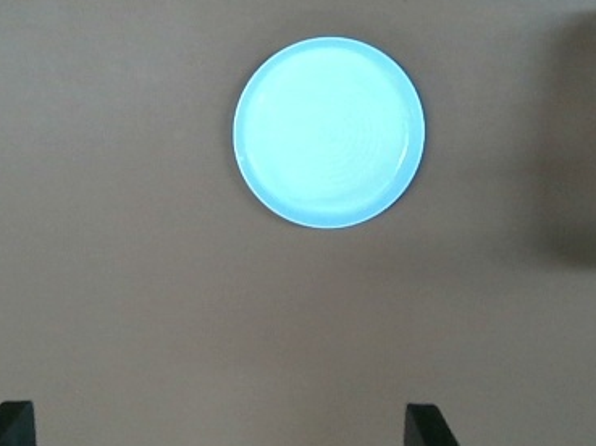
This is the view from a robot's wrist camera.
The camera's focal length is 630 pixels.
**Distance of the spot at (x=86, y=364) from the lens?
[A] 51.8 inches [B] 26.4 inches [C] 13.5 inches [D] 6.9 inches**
B

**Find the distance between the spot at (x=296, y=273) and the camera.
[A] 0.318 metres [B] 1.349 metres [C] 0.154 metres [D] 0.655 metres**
D

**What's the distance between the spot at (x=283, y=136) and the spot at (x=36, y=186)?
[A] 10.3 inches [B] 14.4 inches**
A

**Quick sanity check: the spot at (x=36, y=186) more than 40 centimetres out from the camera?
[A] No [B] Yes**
B

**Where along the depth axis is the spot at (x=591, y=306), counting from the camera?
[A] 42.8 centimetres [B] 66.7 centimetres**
B

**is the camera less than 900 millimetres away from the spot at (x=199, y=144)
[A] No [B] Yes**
B

